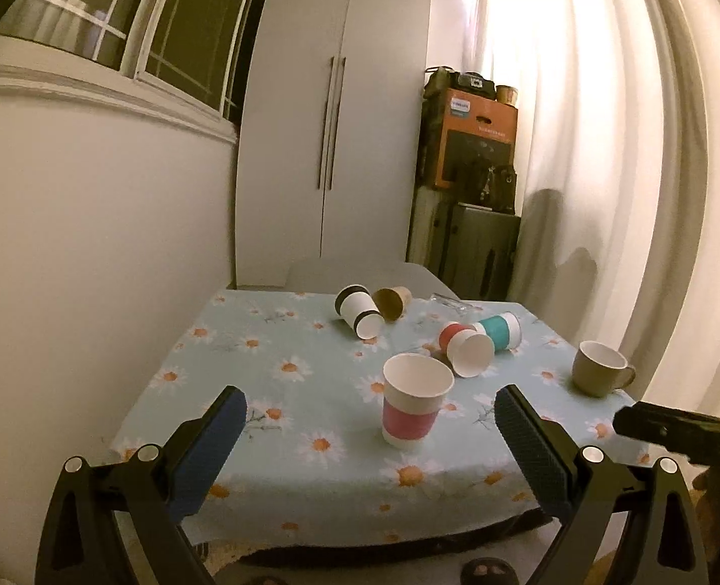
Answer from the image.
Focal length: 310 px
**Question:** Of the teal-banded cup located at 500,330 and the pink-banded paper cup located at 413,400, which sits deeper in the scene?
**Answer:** the teal-banded cup

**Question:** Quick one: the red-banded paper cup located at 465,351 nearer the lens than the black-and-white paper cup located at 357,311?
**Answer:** yes

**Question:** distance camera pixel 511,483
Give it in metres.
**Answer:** 0.296 metres

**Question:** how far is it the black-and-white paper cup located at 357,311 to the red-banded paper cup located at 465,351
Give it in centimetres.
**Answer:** 19.7 centimetres

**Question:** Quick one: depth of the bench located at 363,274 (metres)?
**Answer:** 1.028 metres

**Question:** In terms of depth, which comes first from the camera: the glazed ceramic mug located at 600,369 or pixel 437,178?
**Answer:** the glazed ceramic mug located at 600,369

